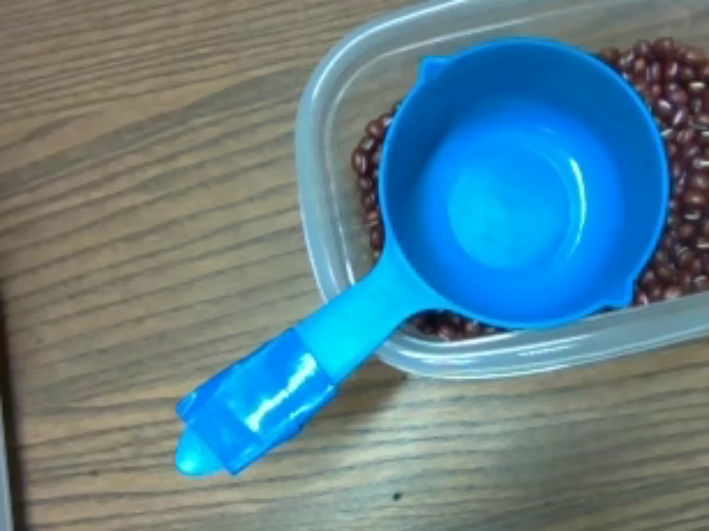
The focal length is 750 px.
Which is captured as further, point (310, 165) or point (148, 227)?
point (148, 227)

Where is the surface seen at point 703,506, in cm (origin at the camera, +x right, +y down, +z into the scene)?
(13.1, 9.0, 26.0)

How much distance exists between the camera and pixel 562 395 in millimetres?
277

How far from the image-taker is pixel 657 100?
9.90 inches

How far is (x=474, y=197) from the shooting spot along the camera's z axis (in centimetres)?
26.1

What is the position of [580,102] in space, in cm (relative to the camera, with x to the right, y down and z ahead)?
(7.4, -5.3, 24.0)

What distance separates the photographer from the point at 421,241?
0.778 ft

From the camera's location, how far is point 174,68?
33.4cm

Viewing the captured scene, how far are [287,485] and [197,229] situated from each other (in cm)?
11.0

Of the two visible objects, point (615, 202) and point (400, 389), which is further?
point (400, 389)

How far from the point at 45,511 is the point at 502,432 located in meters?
0.184

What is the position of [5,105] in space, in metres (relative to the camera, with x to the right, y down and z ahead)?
(-0.145, -0.067, 0.346)

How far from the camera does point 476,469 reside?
0.280 metres

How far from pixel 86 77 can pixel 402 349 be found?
20.2 centimetres

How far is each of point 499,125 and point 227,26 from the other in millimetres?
137

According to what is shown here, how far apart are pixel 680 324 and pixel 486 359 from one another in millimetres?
59

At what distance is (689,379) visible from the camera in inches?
10.59

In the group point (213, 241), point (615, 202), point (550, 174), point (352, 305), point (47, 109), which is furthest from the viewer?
point (47, 109)

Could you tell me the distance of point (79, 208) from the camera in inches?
13.02

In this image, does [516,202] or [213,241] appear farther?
[213,241]

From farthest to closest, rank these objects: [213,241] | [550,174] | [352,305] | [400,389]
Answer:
[213,241] → [400,389] → [550,174] → [352,305]

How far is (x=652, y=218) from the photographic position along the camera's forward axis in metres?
0.216

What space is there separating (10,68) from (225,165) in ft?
0.345
